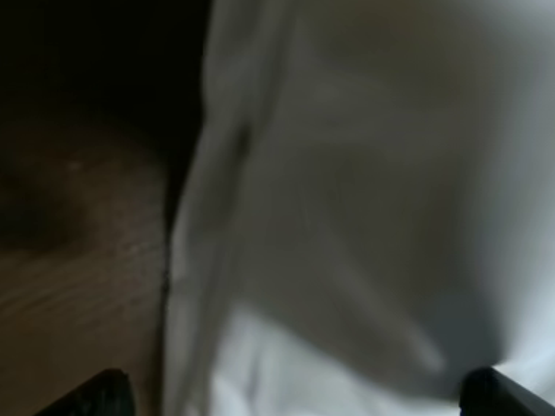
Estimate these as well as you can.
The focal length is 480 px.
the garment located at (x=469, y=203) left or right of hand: right
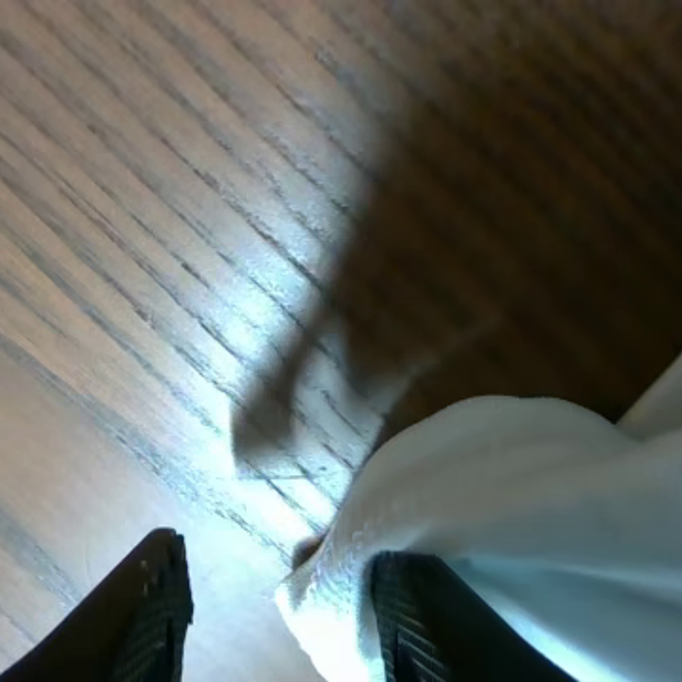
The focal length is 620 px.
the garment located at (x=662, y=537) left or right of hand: right
